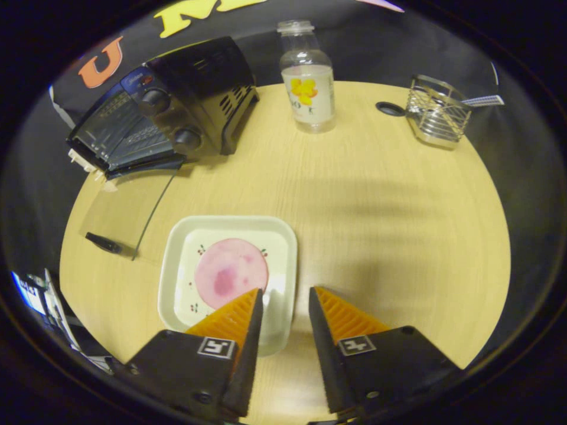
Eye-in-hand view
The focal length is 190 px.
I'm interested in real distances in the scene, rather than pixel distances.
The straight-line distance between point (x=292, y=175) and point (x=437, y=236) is 19.1 centimetres.
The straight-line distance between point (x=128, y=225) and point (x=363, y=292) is 36.5 centimetres.
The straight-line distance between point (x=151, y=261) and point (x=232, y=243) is 13.8 centimetres.
